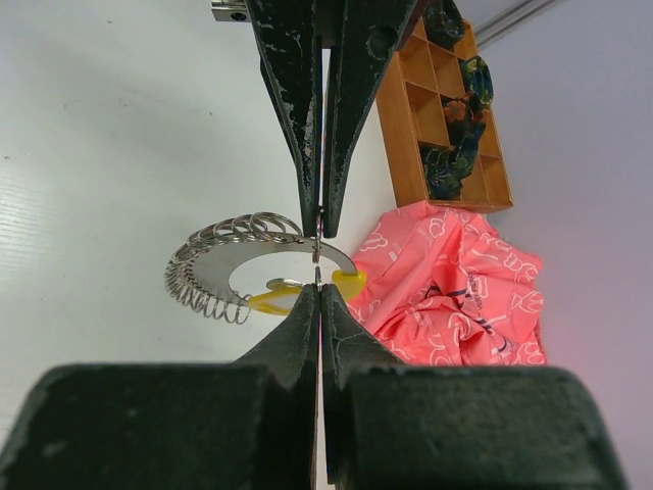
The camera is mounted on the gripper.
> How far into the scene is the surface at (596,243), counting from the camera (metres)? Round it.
~0.59m.
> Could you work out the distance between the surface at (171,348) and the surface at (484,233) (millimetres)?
~489mm.
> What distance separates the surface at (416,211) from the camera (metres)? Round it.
~0.50m.
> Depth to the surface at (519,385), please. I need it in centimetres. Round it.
~3cm.
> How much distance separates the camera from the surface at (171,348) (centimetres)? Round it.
~32cm.
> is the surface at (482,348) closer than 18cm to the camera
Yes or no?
No.
